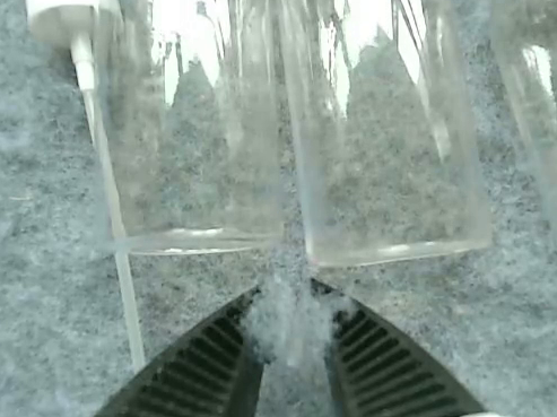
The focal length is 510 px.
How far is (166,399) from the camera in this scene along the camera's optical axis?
3.64 inches

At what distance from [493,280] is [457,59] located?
62 mm

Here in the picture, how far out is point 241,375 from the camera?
4.02 inches

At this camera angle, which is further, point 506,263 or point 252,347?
point 506,263

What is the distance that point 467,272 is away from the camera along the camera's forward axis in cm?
13.4

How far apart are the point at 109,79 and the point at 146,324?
69 mm

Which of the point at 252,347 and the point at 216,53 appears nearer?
the point at 252,347

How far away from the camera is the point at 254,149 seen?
0.465ft

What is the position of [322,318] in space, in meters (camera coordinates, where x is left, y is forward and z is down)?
(-0.010, 0.116, 0.025)

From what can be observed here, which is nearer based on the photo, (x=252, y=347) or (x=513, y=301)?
(x=252, y=347)

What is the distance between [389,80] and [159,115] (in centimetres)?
6.4

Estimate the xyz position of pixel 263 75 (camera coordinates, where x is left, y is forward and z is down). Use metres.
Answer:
(0.004, 0.144, -0.037)

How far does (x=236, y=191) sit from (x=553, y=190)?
8.6 centimetres

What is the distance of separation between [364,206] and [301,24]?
0.178 feet

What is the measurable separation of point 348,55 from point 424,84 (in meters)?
0.02

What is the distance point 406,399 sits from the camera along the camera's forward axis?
0.09m

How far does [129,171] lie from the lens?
143mm

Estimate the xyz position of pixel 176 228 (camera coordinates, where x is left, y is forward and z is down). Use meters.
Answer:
(0.028, 0.140, 0.006)

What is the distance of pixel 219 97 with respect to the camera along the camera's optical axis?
0.14 meters

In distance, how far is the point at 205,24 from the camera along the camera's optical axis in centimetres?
14.7

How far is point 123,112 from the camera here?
0.14 m
